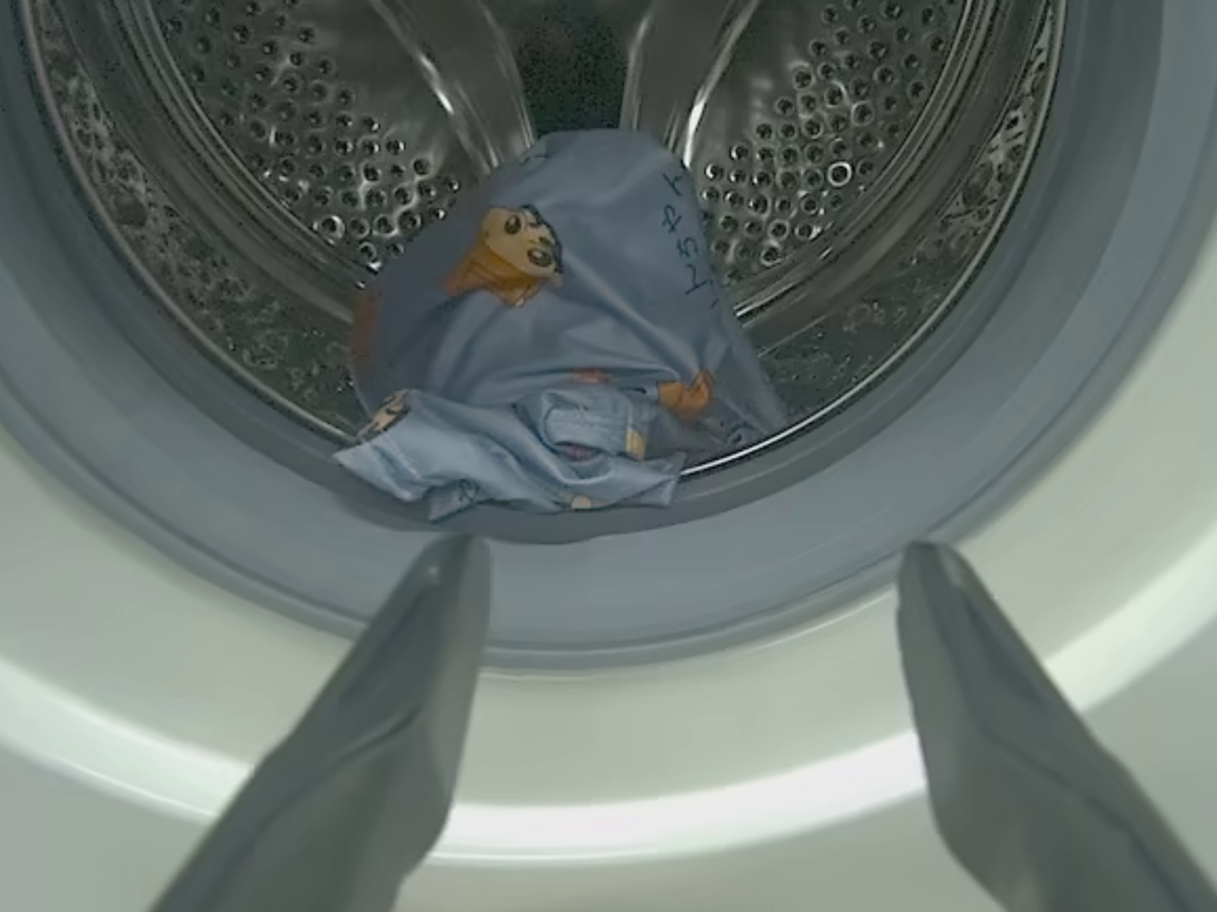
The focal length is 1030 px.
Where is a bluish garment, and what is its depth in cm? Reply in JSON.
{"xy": [562, 379], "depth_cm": 39.1}
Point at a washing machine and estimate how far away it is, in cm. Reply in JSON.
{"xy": [1197, 57], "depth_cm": 24.1}
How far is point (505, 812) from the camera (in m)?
0.39
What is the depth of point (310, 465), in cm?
35.0
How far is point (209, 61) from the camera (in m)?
0.55
